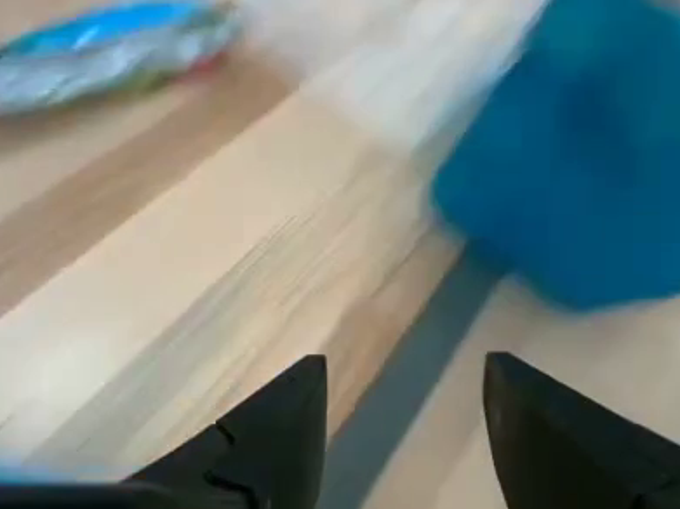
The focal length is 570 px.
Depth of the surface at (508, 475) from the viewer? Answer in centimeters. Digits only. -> 8.9
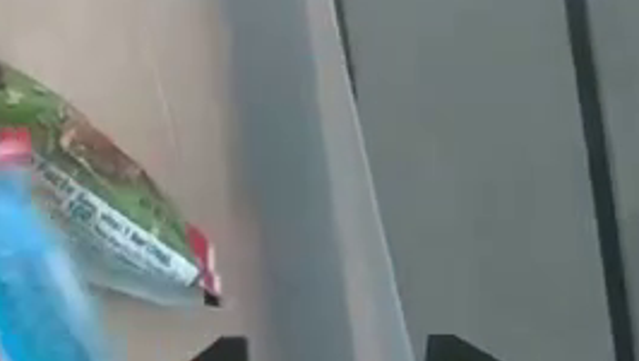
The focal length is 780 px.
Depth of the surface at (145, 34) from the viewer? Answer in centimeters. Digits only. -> 24.8
